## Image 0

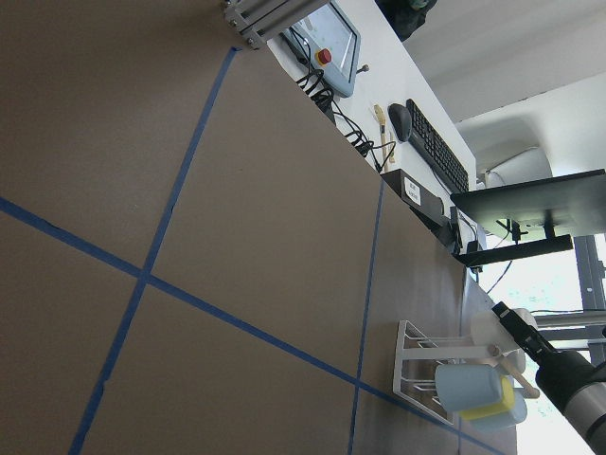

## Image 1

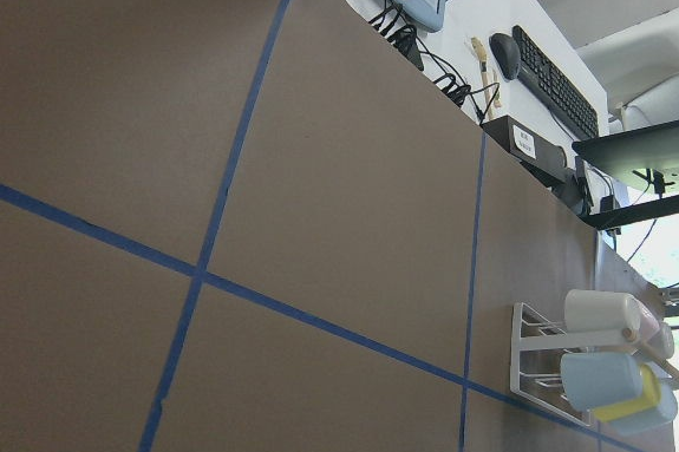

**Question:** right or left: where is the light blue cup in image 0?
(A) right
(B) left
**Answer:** A

